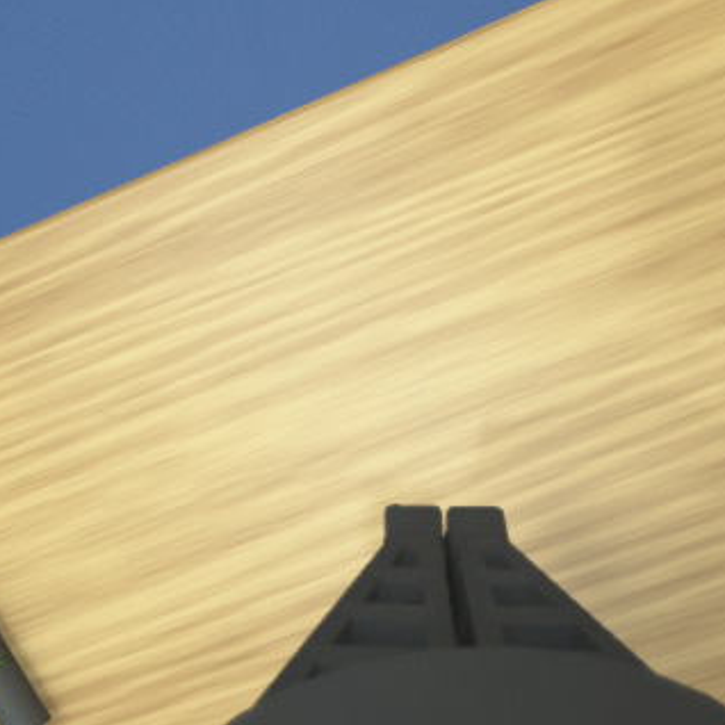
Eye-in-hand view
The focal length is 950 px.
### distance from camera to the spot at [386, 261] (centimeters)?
Maybe 21.2 centimeters.

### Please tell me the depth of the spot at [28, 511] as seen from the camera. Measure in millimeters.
It's roughly 226 millimeters from the lens.

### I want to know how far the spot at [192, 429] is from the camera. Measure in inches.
The camera is 8.6 inches from the spot at [192, 429].

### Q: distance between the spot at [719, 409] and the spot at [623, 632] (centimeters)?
Close to 5.2 centimeters.

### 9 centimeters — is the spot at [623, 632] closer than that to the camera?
no

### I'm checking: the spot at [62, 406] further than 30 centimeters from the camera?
no

